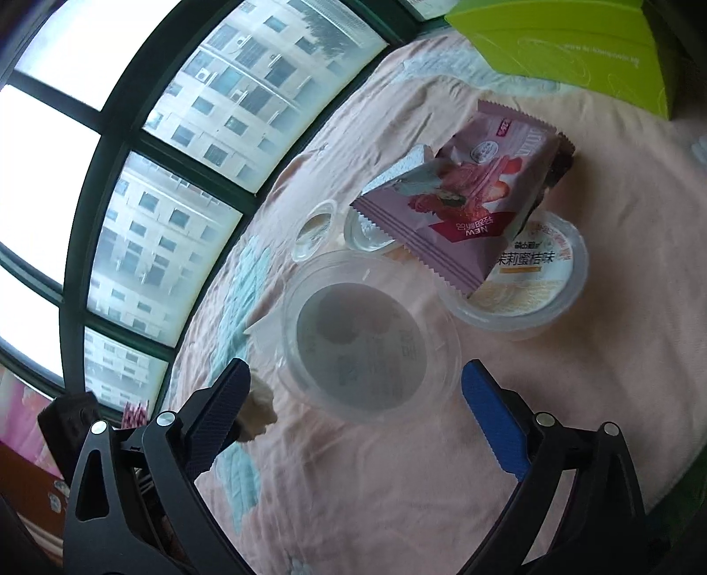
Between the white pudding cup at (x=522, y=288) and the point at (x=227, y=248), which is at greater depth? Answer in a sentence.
I'd go with the point at (x=227, y=248).
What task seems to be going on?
The gripper seems to be reaching for a clear plastic cup among packaging on a cloth.
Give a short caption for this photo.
Gripper over snack packaging by a window
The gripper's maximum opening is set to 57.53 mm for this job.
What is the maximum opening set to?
57.53 mm
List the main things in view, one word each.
cup, wrapper, box, cloth, windows, buildings, gripper
